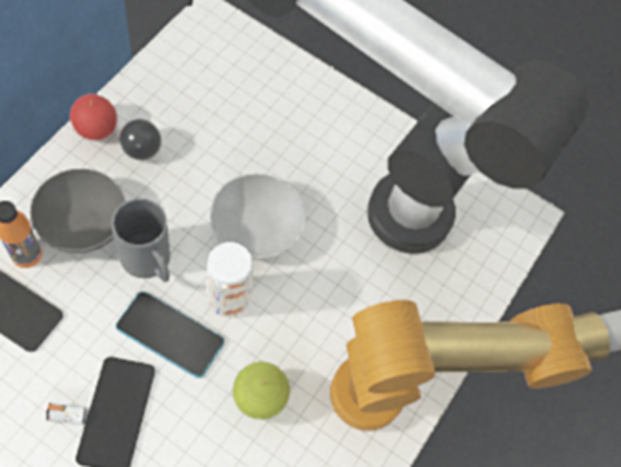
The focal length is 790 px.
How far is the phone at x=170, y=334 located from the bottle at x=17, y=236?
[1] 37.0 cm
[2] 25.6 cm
2
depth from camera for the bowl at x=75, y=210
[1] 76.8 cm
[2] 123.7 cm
2
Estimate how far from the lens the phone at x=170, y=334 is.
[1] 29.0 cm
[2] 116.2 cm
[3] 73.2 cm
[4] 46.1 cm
2
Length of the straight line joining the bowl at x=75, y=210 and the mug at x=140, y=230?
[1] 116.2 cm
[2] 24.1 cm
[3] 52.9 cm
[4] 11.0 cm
4
